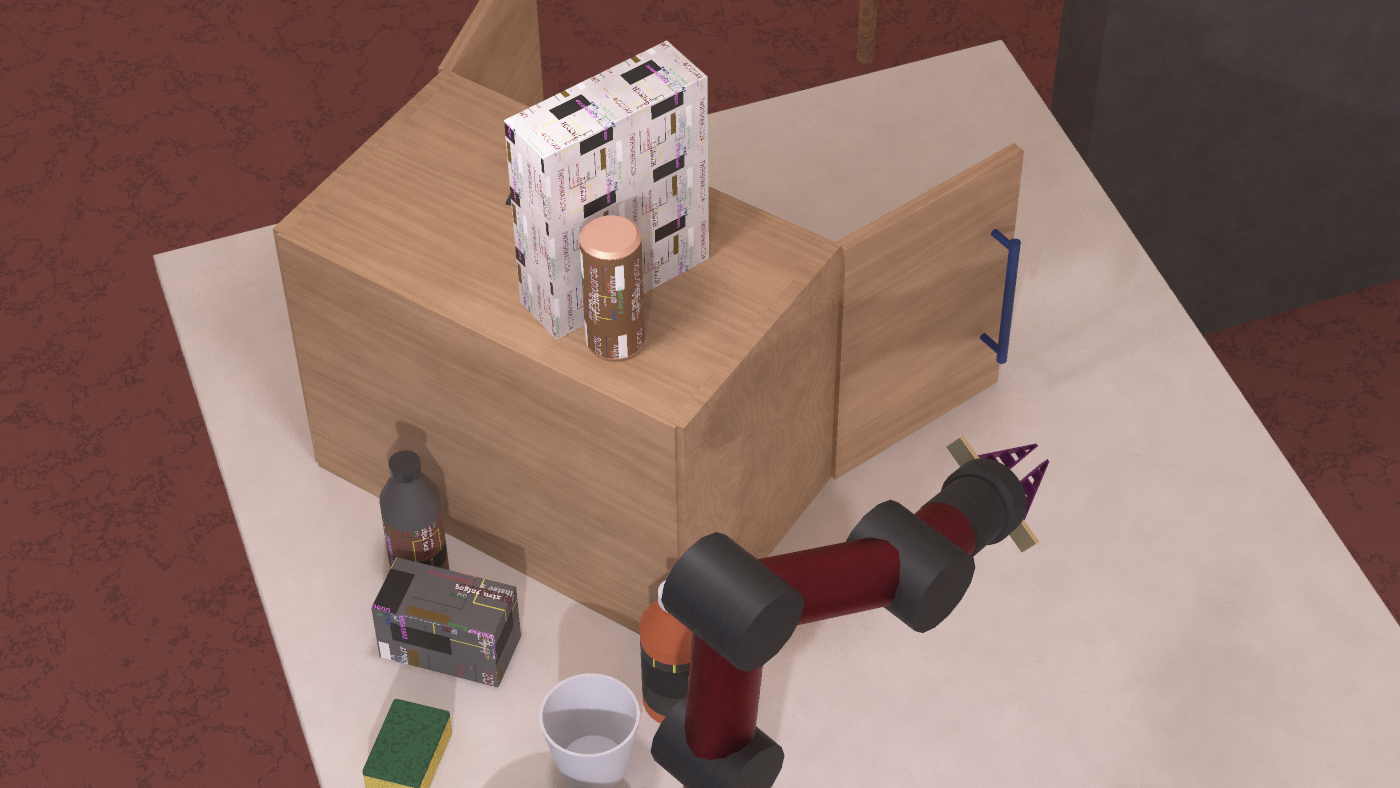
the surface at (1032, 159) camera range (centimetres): 295
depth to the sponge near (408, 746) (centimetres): 238
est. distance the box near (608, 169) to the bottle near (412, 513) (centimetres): 43
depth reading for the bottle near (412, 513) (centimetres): 245
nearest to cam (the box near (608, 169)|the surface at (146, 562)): box near (608, 169)
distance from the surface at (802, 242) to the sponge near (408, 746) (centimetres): 59
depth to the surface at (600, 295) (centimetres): 223
